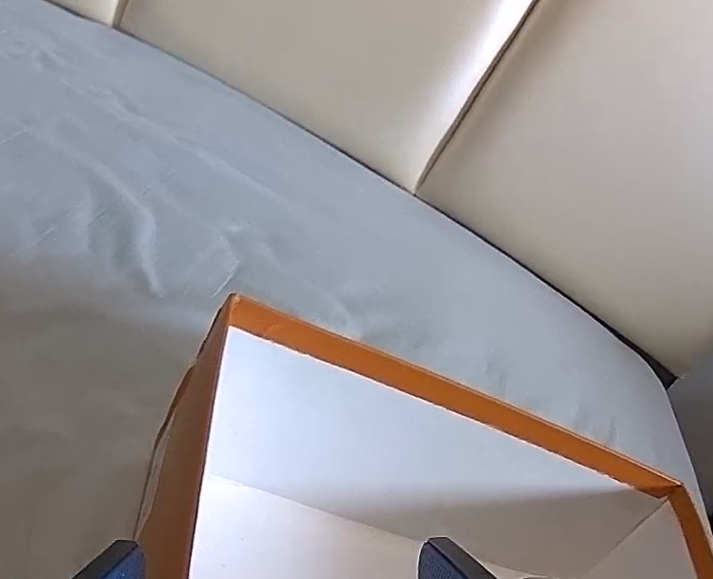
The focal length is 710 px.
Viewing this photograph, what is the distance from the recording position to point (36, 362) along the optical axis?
0.372m

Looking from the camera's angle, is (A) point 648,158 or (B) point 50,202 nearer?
(B) point 50,202

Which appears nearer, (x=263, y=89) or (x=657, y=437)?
(x=657, y=437)

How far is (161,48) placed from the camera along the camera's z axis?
894 mm

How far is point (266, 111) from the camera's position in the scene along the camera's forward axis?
35.01 inches

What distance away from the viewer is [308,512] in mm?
384

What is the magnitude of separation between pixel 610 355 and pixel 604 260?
0.411 ft

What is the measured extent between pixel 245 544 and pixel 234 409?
0.071m

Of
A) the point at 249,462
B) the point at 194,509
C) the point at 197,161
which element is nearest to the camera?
the point at 194,509

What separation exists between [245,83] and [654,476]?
0.708 m

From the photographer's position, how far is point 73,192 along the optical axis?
0.533 meters

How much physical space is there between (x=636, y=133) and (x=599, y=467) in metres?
0.566

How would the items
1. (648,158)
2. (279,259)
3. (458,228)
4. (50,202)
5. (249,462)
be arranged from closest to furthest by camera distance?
(249,462)
(50,202)
(279,259)
(648,158)
(458,228)

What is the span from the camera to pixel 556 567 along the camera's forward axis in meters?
0.428

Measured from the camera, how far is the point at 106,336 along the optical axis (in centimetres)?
42.1

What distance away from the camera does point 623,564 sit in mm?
404

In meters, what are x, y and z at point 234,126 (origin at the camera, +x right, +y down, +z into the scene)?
(-0.138, -0.192, 0.804)

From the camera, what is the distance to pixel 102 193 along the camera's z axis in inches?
21.82

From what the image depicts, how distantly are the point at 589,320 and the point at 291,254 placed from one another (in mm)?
469

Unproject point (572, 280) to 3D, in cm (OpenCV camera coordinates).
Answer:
(28.5, -1.7, 91.3)

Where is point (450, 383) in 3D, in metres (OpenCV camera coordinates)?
(0.046, 0.045, 0.343)

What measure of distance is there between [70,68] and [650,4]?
2.215ft

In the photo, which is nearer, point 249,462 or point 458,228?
point 249,462
